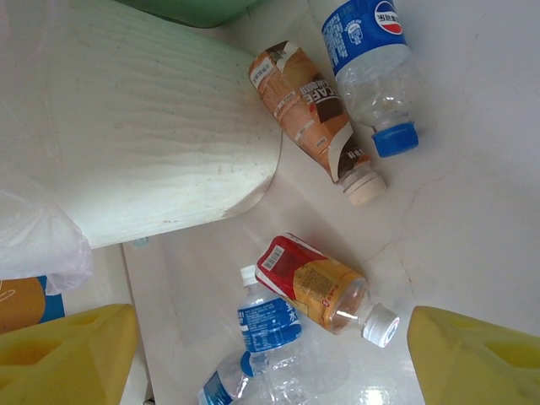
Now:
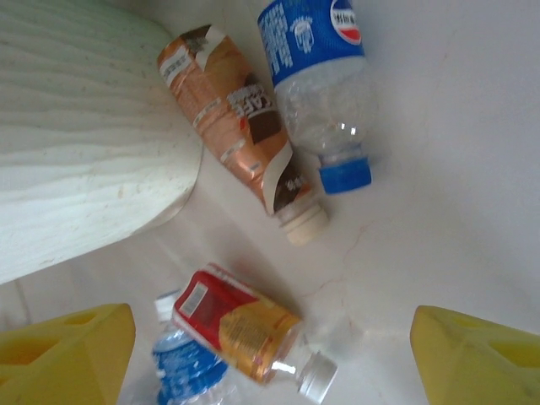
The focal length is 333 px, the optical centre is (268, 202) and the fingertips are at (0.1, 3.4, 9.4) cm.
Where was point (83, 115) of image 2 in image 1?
[198, 108]
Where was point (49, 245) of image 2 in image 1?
[171, 204]
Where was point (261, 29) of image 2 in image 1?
[324, 35]
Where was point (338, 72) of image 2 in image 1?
[384, 57]
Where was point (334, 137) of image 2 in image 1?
[384, 108]
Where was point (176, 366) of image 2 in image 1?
[257, 321]
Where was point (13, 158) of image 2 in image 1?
[157, 133]
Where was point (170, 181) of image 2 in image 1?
[256, 167]
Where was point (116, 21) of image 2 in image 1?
[220, 48]
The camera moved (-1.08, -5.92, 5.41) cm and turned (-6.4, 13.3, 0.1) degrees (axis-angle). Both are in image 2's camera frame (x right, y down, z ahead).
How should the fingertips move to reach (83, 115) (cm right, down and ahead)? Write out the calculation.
In image 1: (198, 108)
Lens distortion: small
Without the rotation = (198, 108) rotated by (6.4, -13.3, -0.1) degrees = (106, 57)
Shift in y = 57 − 115 = -58 px
Pixels from centre = 57 − 202 = -145 px
Depth = (focal length × move down − pixels from centre × move ahead) / shift = (333 × (-5.92) − (-145) × 5.41) / (-58) = (-1971.36 − (-784.45)) / (-58) = -1186.91 / (-58) = 20.5 cm
Right of the camera ≈ -11.6 cm
Down from the camera ≈ -5.4 cm
Offset = (right, down, depth) − fingertips = (-11.6, -5.4, 20.5) − (0.1, 3.4, 9.4) = (-11.7, -8.8, 11.1) cm
If I closed now, would that point be between the fingertips? no
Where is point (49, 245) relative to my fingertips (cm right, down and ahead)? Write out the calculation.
In image 1: (171, 204)
Lens distortion: small
Without the rotation = (171, 204) rotated by (6.4, -13.3, -0.1) degrees = (78, 165)
Shift in y = 165 − 245 = -80 px
Pixels from centre = 165 − 202 = -37 px
Depth = (focal length × move down − pixels from centre × move ahead) / shift = (333 × (-5.92) − (-37) × 5.41) / (-80) = (-1971.36 − (-200.17)) / (-80) = -1771.19 / (-80) = 22.1 cm
Right of the camera ≈ -14.7 cm
Down from the camera ≈ 2.9 cm
Offset = (right, down, depth) − fingertips = (-14.7, 2.9, 22.1) − (0.1, 3.4, 9.4) = (-14.8, -0.5, 12.7) cm
If I closed now, would that point be between the fingertips? no
